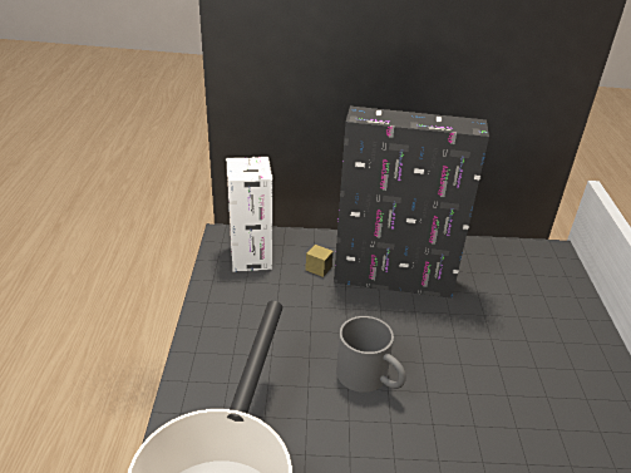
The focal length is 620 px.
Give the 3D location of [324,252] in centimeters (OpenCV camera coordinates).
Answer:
(1.5, 2.8, 106.2)

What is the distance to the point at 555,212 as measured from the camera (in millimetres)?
1312

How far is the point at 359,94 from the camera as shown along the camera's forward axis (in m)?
1.174

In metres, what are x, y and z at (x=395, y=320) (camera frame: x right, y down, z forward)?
(0.128, 0.134, 0.983)

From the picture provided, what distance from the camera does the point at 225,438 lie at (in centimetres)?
73.1

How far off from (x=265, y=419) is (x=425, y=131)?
452mm

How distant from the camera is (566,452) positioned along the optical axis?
2.590ft

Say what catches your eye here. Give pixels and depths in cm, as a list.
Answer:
- mug (366, 365): 82.8 cm
- block (319, 260): 105.1 cm
- box (250, 212): 100.4 cm

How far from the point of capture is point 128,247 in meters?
2.414

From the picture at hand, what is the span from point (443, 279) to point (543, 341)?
18.2 centimetres

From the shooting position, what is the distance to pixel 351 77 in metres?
1.155

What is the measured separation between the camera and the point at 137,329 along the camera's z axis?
80.57 inches

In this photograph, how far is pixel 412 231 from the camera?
971 mm
